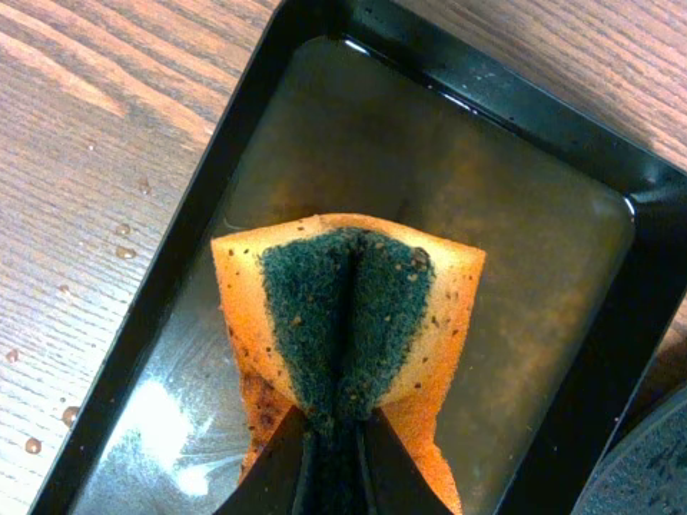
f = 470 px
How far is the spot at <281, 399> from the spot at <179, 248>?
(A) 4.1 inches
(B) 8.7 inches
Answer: A
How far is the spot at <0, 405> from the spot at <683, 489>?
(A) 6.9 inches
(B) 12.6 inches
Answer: B
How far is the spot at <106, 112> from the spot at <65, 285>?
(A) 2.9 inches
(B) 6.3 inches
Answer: A
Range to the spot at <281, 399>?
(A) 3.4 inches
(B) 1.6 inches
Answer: A
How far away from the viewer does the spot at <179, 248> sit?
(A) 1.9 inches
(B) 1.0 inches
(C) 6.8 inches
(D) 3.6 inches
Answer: C
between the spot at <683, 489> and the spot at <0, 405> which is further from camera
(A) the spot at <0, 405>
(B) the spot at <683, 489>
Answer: B
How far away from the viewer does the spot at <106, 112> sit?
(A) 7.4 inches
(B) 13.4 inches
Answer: A
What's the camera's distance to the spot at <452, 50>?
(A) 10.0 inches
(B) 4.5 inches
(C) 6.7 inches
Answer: C
